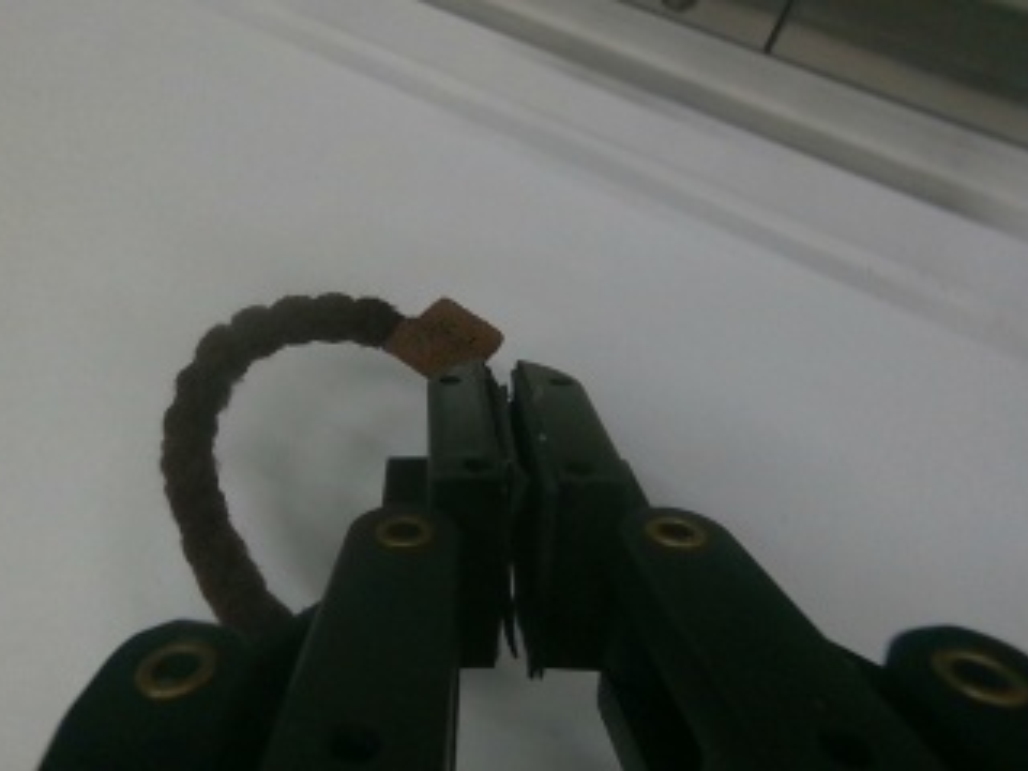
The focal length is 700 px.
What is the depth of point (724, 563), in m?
0.066
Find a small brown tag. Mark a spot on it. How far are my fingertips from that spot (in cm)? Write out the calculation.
Where the fingertips would meet: pixel (484, 425), depth ~ 11.2 cm
Small brown tag: pixel (441, 338), depth ~ 12.3 cm
Forward = object depth - fingertip depth = 12.3 - 11.2 = 1.1 cm
Right of the fingertips ~ -0.7 cm
Down from the fingertips ~ -1.5 cm
Total distance = sqrt(forward**2 + right**2 + down**2) = sqrt(1.1**2 + (-0.7)**2 + (-1.5)**2) = 2.0 cm
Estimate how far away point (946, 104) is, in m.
0.158
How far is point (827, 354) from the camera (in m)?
0.169
